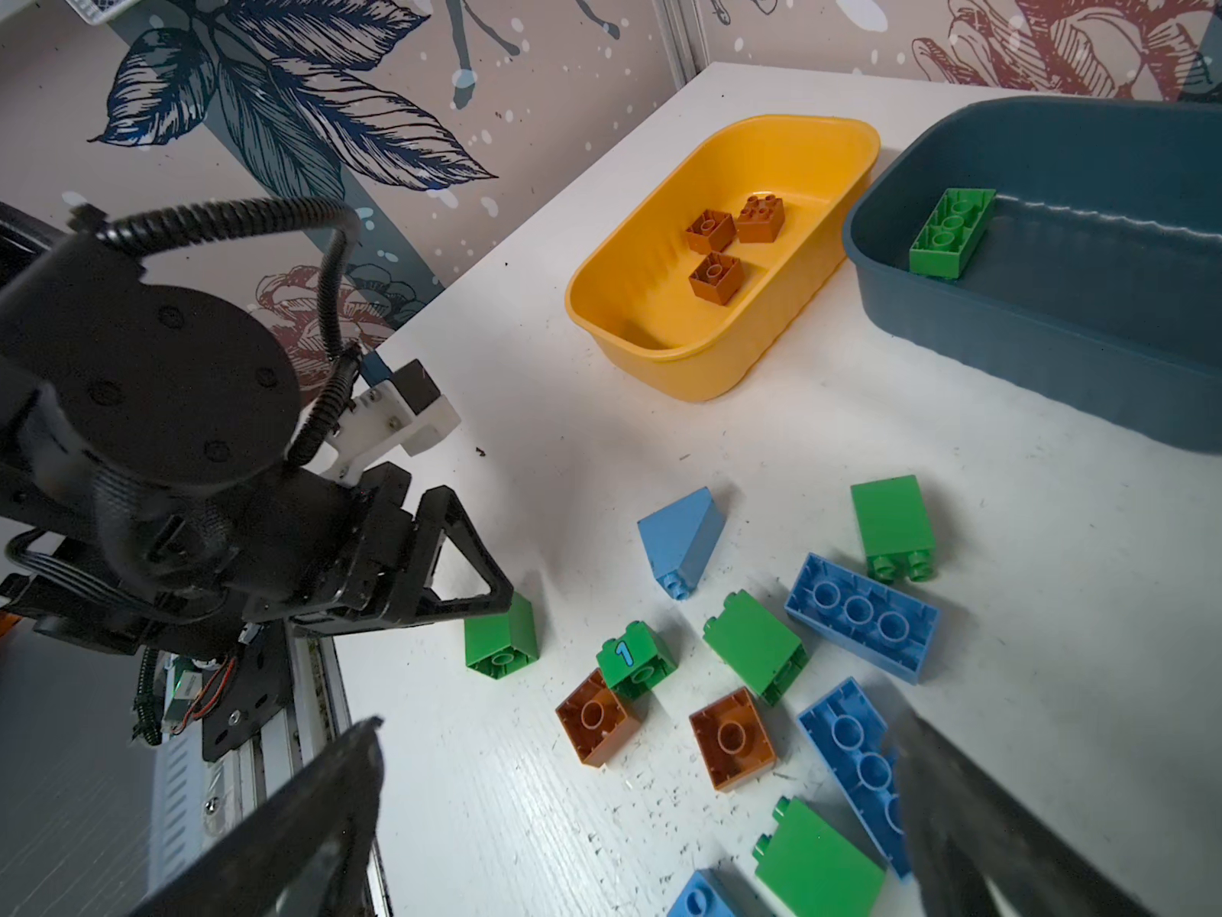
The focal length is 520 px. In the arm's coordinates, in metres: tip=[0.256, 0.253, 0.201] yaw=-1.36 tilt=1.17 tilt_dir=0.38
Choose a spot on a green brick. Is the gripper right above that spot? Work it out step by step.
Green brick: at (899, 542)
Spot straight below the gripper: (776, 820)
Error right in the image ~ 0.077 m
Error up in the image ~ 0.103 m
Image right, in the arm's axes = (cos(yaw), sin(yaw)) = (cos(-1.36), sin(-1.36)) = (0.209, -0.978)
Image up, in the arm's axes = (-sin(yaw), cos(yaw)) = (0.978, 0.209)
Move = error right * image right + error up * image up = 0.077 * (0.209, -0.978) + 0.103 * (0.978, 0.209) = (0.117, -0.054) m
Goal = tip + move = (0.256, 0.253) + (0.117, -0.054) = (0.373, 0.199) m
Length of the move = sqrt(0.117**2 + (-0.054)**2) = 0.129 m
Lined up (within 0.02 m)? 0.129 >= 0.02, so no
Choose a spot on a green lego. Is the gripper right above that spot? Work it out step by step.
Green lego: at (746, 635)
Spot straight below the gripper: (776, 820)
Error right in the image ~ -0.002 m
Error up in the image ~ 0.071 m
Image right, in the arm's axes = (cos(yaw), sin(yaw)) = (cos(-1.36), sin(-1.36)) = (0.209, -0.978)
Image up, in the arm's axes = (-sin(yaw), cos(yaw)) = (0.978, 0.209)
Move = error right * image right + error up * image up = -0.002 * (0.209, -0.978) + 0.071 * (0.978, 0.209) = (0.069, 0.017) m
Goal = tip + move = (0.256, 0.253) + (0.069, 0.017) = (0.325, 0.270) m
Length of the move = sqrt(0.069**2 + 0.017**2) = 0.071 m
Lined up (within 0.02 m)? 0.071 >= 0.02, so no
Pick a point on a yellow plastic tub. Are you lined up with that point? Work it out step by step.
Yellow plastic tub: at (828, 150)
Spot straight below the gripper: (776, 820)
Error right in the image ~ 0.116 m
Error up in the image ~ 0.412 m
Image right, in the arm's axes = (cos(yaw), sin(yaw)) = (cos(-1.36), sin(-1.36)) = (0.209, -0.978)
Image up, in the arm's axes = (-sin(yaw), cos(yaw)) = (0.978, 0.209)
Move = error right * image right + error up * image up = 0.116 * (0.209, -0.978) + 0.412 * (0.978, 0.209) = (0.427, -0.027) m
Goal = tip + move = (0.256, 0.253) + (0.427, -0.027) = (0.683, 0.226) m
Length of the move = sqrt(0.427**2 + (-0.027)**2) = 0.428 m
Lined up (within 0.02 m)? 0.428 >= 0.02, so no
